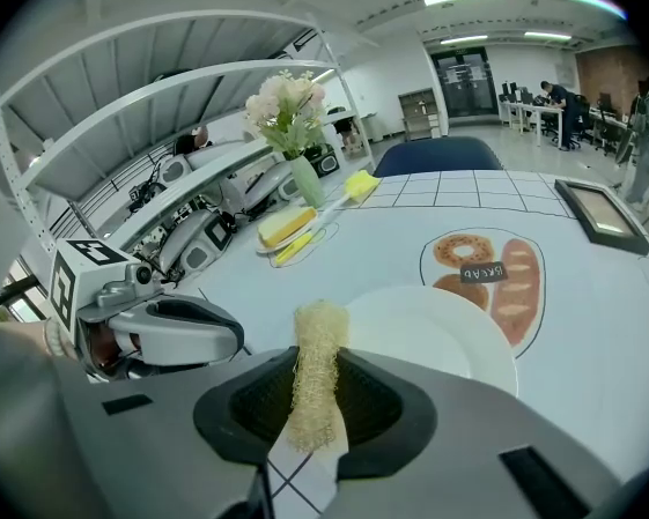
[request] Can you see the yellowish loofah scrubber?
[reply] yes
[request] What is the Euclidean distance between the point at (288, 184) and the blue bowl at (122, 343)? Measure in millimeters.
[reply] I can't see the blue bowl here.
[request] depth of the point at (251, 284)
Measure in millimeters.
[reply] about 280 mm
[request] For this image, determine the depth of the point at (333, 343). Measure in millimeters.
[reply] about 97 mm
